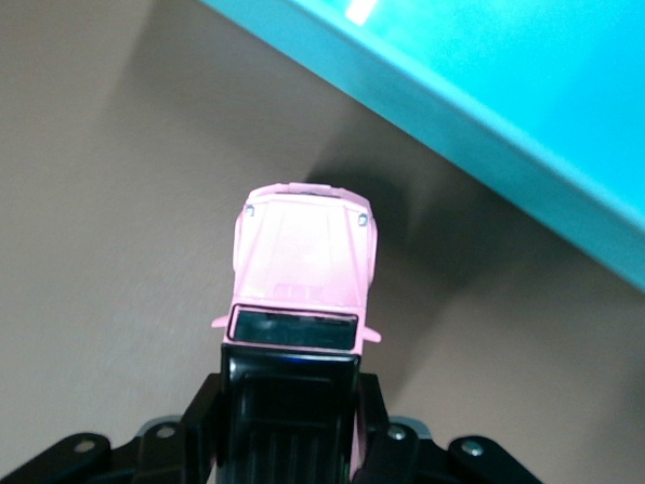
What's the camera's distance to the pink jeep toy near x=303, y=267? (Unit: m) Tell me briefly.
The pink jeep toy near x=303, y=267 is at a depth of 0.139 m.
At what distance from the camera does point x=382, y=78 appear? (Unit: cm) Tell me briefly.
The camera sees point x=382, y=78 at a depth of 13.4 cm.
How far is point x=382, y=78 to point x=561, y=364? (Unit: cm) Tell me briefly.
The actual distance between point x=382, y=78 and point x=561, y=364 is close to 16.7 cm.
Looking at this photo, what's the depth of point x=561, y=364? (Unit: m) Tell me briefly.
Point x=561, y=364 is at a depth of 0.206 m.
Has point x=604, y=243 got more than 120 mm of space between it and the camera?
yes
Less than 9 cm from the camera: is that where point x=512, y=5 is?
no
